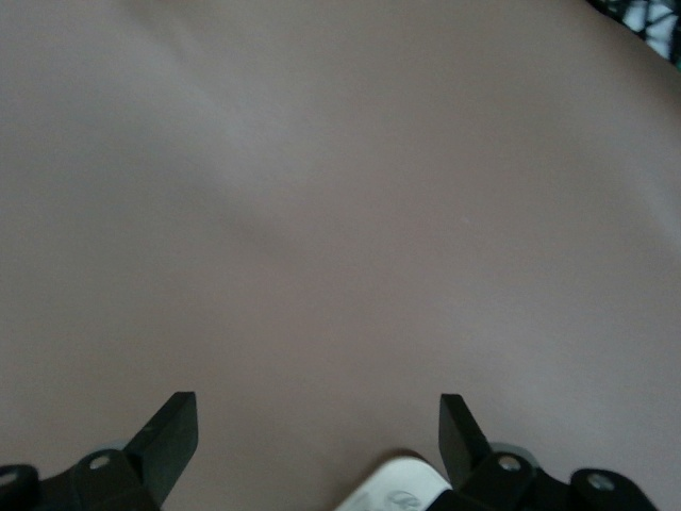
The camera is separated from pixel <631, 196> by 15.6 in.
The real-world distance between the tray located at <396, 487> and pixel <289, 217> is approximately 11.2 in.
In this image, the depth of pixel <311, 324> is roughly 15.9 in.
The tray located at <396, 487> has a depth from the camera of 15.8 in.
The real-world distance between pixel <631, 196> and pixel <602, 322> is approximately 4.9 in.
